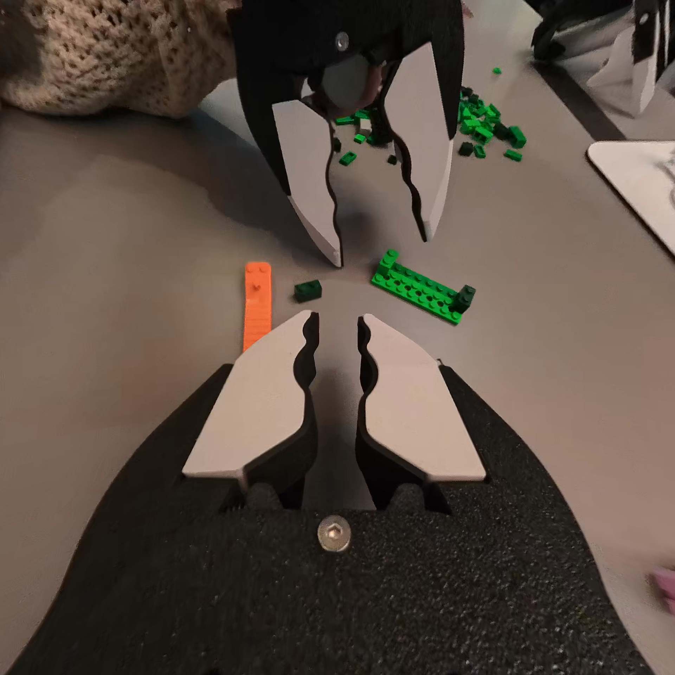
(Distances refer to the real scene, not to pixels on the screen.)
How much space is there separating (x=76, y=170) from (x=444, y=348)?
0.975ft

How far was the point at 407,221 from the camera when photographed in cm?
22.7

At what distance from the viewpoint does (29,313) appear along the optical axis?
161 mm

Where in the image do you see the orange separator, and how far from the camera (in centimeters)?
[257, 303], 17.3 centimeters

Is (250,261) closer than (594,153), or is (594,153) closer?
(250,261)

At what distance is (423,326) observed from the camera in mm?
185

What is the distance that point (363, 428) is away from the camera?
7.3cm

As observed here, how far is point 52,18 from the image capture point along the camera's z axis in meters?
0.18

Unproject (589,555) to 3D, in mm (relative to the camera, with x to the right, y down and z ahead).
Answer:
(45, 39, 51)

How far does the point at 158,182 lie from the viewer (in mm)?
216

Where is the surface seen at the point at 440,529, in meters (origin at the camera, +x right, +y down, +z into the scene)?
(0.018, 0.034, 0.050)

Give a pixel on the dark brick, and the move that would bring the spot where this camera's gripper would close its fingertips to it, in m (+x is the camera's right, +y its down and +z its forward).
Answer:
(308, 291), offset (-0.018, -0.019, 0.034)

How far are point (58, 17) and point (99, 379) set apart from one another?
0.24 metres

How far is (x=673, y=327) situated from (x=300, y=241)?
27.9 cm

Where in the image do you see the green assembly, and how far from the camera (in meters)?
[420, 292], 0.194 meters

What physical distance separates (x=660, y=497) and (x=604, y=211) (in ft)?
0.78

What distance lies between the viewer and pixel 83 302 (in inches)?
6.60

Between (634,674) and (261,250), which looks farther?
(261,250)

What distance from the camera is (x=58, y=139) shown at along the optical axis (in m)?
0.23

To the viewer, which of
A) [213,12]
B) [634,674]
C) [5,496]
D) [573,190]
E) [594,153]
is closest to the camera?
[634,674]
